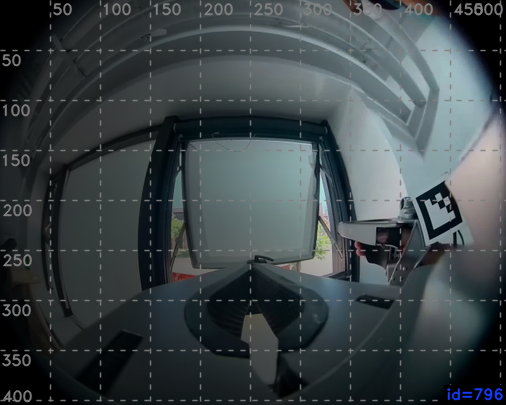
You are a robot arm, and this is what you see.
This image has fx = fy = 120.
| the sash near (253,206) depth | 0.693 m |
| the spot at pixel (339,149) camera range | 0.544 m |
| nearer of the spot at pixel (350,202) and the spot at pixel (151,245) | The spot at pixel (151,245) |
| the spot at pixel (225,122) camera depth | 0.525 m |
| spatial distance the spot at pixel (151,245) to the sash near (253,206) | 0.533 m |
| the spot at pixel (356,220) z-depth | 0.457 m |
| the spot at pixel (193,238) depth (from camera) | 0.675 m |
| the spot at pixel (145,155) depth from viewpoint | 0.587 m |
